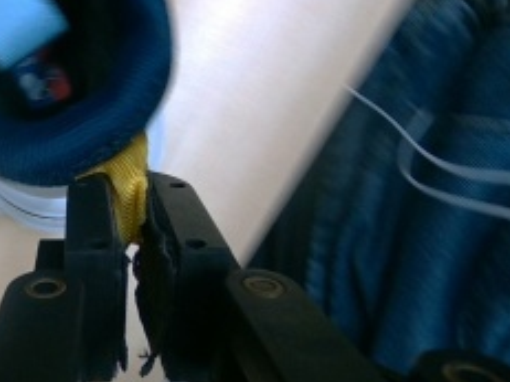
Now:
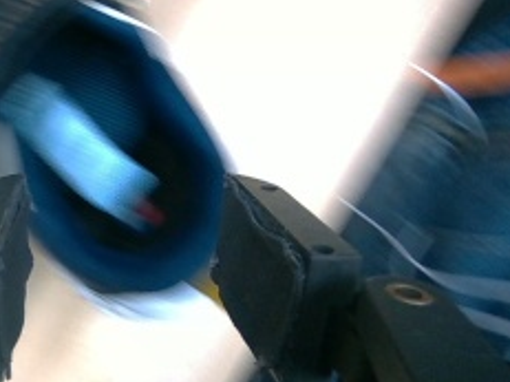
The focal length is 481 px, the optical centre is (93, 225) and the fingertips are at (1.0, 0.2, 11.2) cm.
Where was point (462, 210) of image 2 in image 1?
[475, 87]
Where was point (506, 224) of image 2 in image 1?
out of view
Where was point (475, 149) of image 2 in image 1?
[492, 9]
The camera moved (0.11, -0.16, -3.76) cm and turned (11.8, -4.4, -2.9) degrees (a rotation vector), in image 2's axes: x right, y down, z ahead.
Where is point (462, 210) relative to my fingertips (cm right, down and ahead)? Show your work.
Match in image 1: (475, 87)
Lens distortion: small
Corrected for the turn = (475, 87) rotated by (-11.8, 4.4, 2.9) degrees = (529, 205)
Parallax in x = 529 − 462 = 67 px
Pixels from centre = 529 − 93 = 436 px
Depth = (focal length × move right − pixels from centre × move ahead) ÷ parallax = (481 × 0.11 − 436 × (-3.76)) ÷ 67 = (52.91 − (-1639.36)) ÷ 67 = 1692.27 ÷ 67 = 25.3 cm
Right of the camera ≈ 19.7 cm
Down from the camera ≈ -0.8 cm
Offset = (right, down, depth) − fingertips = (19.7, -0.8, 25.3) − (1.0, 0.2, 11.2) = (18.7, -1.0, 14.1) cm
Is that point where the fingertips would close? no
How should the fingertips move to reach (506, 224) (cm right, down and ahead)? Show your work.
Match in image 1: out of view, so can't triangulate
Depth ≈ 24.2 cm
Right of the camera ≈ 21.1 cm
Down from the camera ≈ -0.1 cm
Offset = (right, down, depth) − fingertips = (21.1, -0.1, 24.2) − (1.0, 0.2, 11.2) = (20.1, -0.3, 13.0) cm
Is that point where the fingertips would close? no
